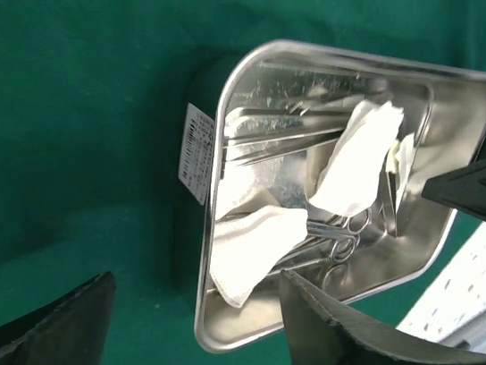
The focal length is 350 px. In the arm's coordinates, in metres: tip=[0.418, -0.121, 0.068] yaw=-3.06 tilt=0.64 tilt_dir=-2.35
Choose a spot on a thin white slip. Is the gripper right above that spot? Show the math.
Thin white slip: pixel (249, 243)
Going straight down, the gripper lands at: (153, 226)
Gap right in the picture ≈ 0.058 m
Gap up in the picture ≈ -0.022 m
Picture right, in the arm's axes = (cos(yaw), sin(yaw)) = (cos(-3.06), sin(-3.06)) = (-0.997, -0.082)
Picture up, in the arm's axes = (-sin(yaw), cos(yaw)) = (0.082, -0.997)
Move = gap right × picture right + gap up × picture up = 0.058 × (-0.997, -0.082) + (-0.022) × (0.082, -0.997) = (-0.060, 0.017) m
New position = tip + move = (0.418, -0.121) + (-0.060, 0.017) = (0.358, -0.104) m
Distance to move = √((-0.060)² + 0.017²) = 0.062 m
Lined up (within 0.02 m)? 0.062 ≥ 0.02, so no
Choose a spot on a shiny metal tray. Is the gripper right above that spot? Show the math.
Shiny metal tray: pixel (448, 103)
Going straight down, the gripper lands at: (153, 226)
Gap right in the picture ≈ 0.250 m
Gap up in the picture ≈ 0.053 m
Picture right, in the arm's axes = (cos(yaw), sin(yaw)) = (cos(-3.06), sin(-3.06)) = (-0.997, -0.082)
Picture up, in the arm's axes = (-sin(yaw), cos(yaw)) = (0.082, -0.997)
Move = gap right × picture right + gap up × picture up = 0.250 × (-0.997, -0.082) + 0.053 × (0.082, -0.997) = (-0.245, -0.073) m
New position = tip + move = (0.418, -0.121) + (-0.245, -0.073) = (0.173, -0.194) m
Distance to move = √((-0.245)² + (-0.073)²) = 0.256 m
Lined up (within 0.02 m)? 0.256 ≥ 0.02, so no
